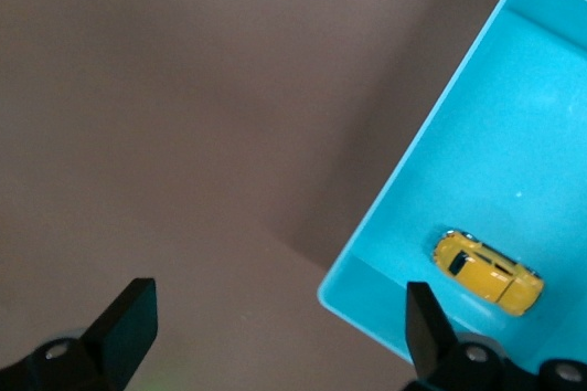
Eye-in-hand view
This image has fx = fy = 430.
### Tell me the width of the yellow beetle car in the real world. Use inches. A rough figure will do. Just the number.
2

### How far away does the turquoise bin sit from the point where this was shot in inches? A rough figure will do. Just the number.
16

